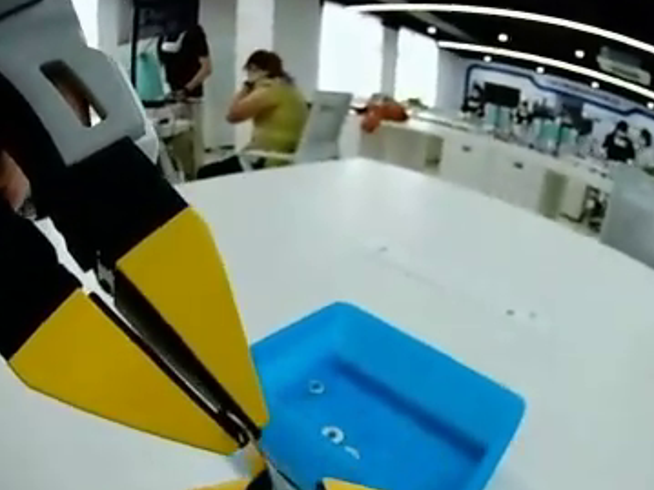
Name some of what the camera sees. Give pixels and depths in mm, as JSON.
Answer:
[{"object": "container", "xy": [459, 416], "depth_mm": 246}, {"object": "tweezers", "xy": [274, 481], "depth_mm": 84}]

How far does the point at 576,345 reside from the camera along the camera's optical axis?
1.225 feet

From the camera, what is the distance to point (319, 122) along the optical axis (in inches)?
73.49

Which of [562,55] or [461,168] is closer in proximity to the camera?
[461,168]

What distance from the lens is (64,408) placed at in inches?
8.66

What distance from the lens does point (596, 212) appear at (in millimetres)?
3769

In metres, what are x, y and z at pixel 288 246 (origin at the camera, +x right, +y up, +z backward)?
(-0.052, -0.002, -0.524)

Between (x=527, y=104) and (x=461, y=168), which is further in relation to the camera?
(x=527, y=104)

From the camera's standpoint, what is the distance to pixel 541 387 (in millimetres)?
306

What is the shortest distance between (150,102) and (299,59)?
8.534ft

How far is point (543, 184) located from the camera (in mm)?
2253

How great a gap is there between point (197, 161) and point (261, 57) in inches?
34.34

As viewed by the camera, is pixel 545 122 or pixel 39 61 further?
pixel 545 122

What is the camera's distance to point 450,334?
37.2cm

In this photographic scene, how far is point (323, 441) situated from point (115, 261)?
0.17m

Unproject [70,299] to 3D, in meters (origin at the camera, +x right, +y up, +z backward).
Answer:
(-0.045, -0.009, -0.056)

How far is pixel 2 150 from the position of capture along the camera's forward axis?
75mm

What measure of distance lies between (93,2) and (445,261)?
442.2 centimetres
